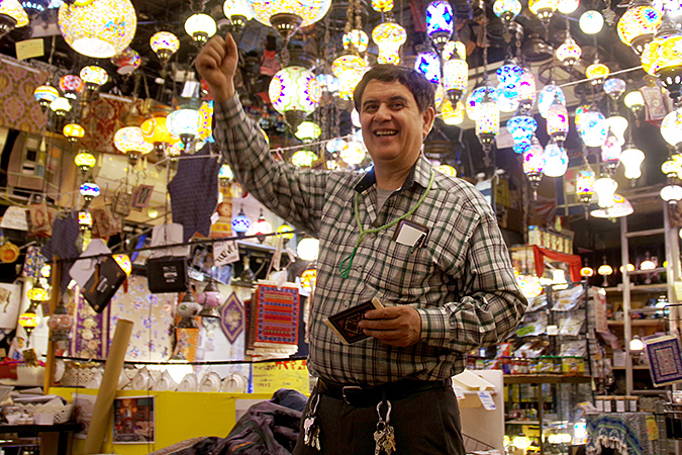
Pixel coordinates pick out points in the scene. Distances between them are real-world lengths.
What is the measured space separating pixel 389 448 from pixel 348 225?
1.75 feet

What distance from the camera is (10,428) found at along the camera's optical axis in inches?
144

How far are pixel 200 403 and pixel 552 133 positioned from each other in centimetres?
355

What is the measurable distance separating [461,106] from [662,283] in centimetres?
586

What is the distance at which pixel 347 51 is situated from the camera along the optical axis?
4.90 meters

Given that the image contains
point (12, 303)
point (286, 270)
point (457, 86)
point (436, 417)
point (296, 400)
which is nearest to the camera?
point (436, 417)

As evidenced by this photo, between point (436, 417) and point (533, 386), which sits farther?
point (533, 386)

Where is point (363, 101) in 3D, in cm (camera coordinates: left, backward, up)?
(-5, -154, 30)

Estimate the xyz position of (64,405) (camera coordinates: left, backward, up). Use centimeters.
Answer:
(174, -408, -112)

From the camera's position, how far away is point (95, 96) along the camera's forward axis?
25.9 ft

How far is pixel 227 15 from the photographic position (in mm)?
4647

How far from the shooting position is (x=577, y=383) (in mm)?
6017

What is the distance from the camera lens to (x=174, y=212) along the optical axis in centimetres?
491

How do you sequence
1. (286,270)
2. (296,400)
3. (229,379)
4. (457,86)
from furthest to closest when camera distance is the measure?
(286,270)
(457,86)
(229,379)
(296,400)

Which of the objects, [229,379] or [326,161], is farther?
[326,161]

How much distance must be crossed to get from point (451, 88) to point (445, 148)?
4050 millimetres

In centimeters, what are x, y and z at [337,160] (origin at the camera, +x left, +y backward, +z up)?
(3, -654, 69)

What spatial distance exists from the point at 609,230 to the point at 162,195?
7609 mm

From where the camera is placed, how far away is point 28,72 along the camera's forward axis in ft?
24.6

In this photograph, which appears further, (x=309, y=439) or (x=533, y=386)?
(x=533, y=386)

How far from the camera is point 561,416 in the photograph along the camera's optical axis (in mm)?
6327

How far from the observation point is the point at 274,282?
577 cm

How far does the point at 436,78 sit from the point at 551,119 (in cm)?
109
